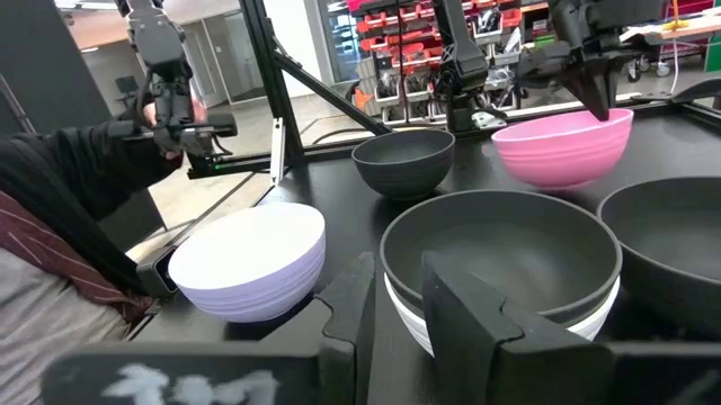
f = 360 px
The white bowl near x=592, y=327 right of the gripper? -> yes
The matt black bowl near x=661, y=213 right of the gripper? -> yes
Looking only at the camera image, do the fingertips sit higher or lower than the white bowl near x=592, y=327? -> higher
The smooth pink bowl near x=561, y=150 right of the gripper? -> yes
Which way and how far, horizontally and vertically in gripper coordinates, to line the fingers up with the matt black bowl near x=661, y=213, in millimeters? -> right 252 mm, then down 62 mm
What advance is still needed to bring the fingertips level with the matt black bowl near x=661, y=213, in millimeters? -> 196 mm
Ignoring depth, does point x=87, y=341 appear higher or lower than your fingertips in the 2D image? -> lower
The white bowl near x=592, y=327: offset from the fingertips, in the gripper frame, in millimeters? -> right 117 mm, then down 78 mm, then forward 66 mm
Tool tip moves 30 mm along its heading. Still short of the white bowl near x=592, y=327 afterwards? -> yes
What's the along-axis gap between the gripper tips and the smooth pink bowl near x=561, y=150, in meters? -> 0.33 m
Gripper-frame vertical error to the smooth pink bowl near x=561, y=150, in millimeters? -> down 34 mm
